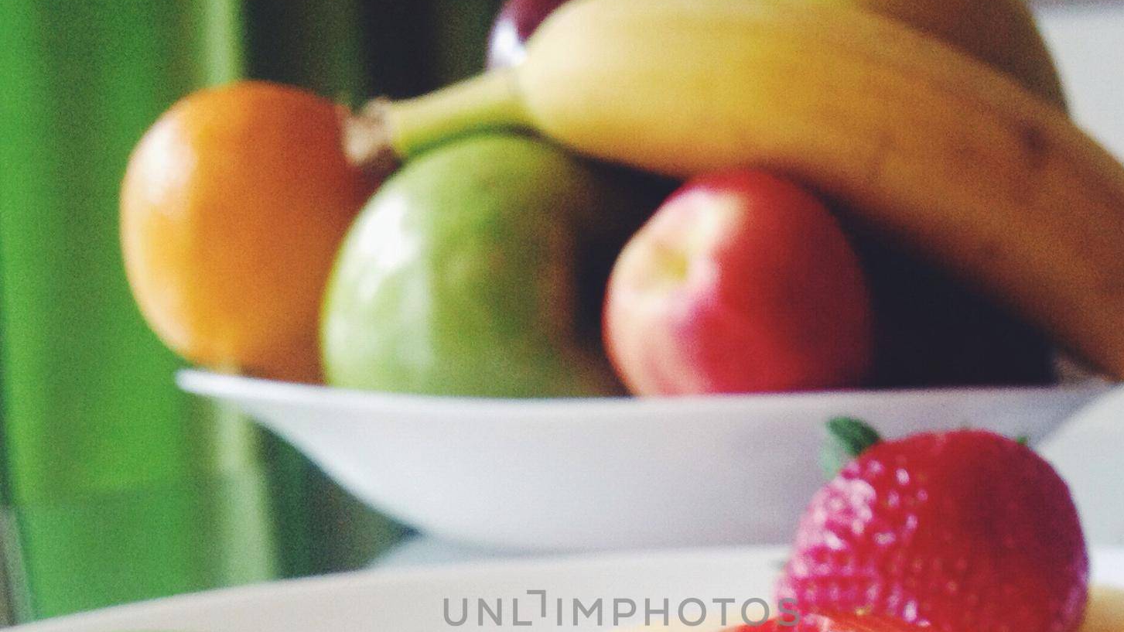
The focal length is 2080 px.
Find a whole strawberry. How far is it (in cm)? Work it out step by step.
Pixel: (946, 541)
Opposite edges: (800, 524), (1087, 558)
Size in pixels = sqrt((1087 - 800)**2 + (558 - 524)**2) = 289 px
Actual size ~ 4.0 cm
Distance = focal length * actual size / size in pixels = 2080 * 4.0 / 289 = 28.8 cm
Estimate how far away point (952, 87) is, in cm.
36.7
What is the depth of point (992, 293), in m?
0.39
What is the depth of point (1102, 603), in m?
0.31
